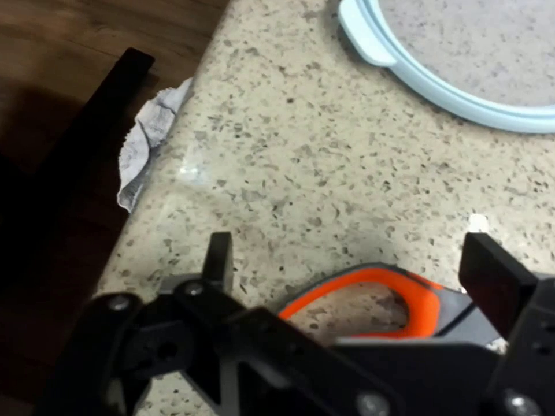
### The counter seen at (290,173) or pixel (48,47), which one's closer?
The counter seen at (290,173), it seems.

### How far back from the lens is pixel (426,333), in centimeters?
17.6 cm, roughly.

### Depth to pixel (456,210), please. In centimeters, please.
Somewhere near 20.4 cm.

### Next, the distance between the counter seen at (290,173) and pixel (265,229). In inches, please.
Around 1.2 in.

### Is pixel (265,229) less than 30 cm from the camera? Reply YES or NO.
YES

